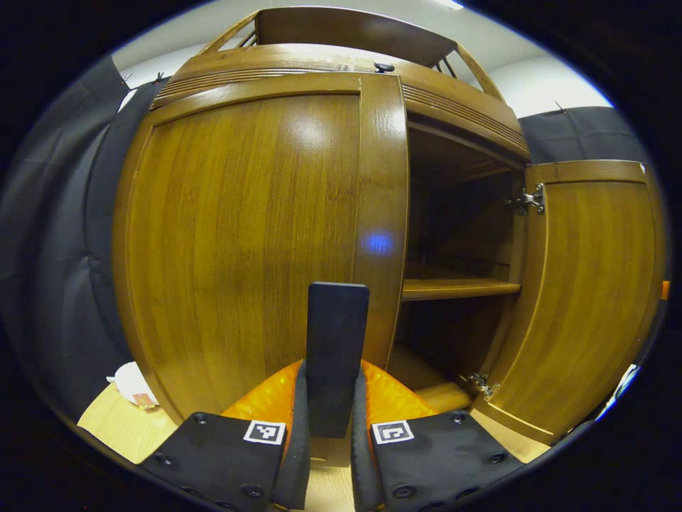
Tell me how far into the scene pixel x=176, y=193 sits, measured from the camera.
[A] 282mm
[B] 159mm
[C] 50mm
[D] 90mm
B
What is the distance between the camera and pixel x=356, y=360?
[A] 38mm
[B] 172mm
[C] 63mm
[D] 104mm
D
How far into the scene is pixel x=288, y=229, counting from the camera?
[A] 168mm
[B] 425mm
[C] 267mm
A
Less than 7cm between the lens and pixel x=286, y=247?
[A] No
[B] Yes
A
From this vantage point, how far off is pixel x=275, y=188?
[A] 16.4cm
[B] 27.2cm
A
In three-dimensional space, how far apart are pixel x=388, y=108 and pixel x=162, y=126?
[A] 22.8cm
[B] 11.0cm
A
